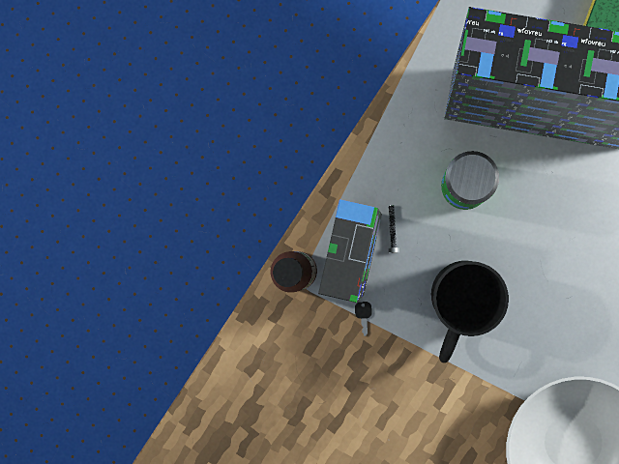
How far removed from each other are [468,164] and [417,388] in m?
0.277

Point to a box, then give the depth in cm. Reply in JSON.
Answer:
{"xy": [572, 79], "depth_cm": 85.6}

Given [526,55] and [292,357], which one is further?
[292,357]

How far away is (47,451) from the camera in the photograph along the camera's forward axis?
2.029 m

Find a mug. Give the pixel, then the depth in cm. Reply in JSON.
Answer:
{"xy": [468, 302], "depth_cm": 115.0}

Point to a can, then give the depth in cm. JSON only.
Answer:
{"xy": [469, 180], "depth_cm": 102.4}

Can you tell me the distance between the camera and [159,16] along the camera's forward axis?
6.646 feet

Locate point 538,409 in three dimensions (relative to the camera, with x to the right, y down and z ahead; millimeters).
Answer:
(249, 193, 1129)

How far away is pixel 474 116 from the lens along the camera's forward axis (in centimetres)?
109.5

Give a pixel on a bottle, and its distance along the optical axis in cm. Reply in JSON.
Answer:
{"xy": [293, 271], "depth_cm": 107.0}

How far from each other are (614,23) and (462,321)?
1.182ft

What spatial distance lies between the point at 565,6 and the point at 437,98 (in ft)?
0.570

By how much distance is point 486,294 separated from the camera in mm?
1149

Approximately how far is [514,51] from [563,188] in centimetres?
32.4

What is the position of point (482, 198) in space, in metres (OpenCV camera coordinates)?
(0.170, -0.033, 1.023)

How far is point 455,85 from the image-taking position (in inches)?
36.41

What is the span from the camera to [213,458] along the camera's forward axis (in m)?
1.178

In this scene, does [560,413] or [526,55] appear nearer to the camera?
[526,55]

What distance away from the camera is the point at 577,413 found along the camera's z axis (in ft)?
3.728

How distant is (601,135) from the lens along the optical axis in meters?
1.065
